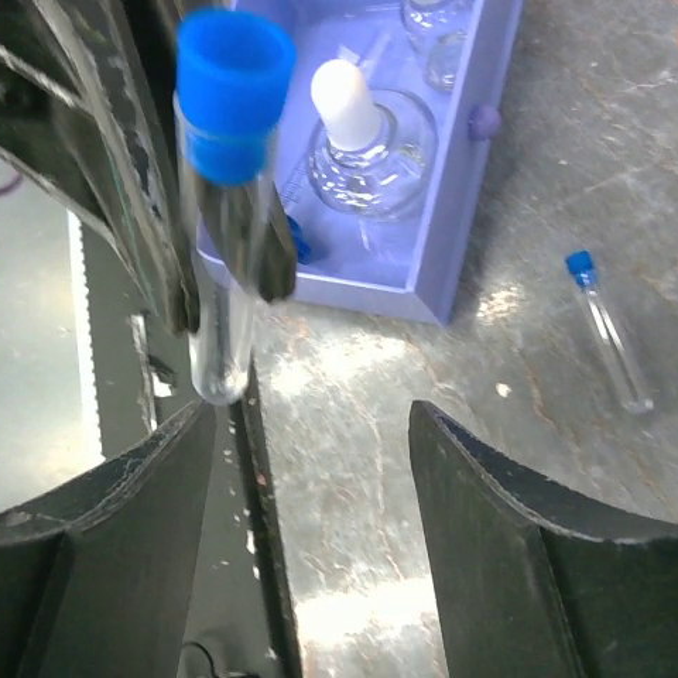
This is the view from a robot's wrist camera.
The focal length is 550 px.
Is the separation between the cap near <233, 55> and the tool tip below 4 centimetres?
Nope

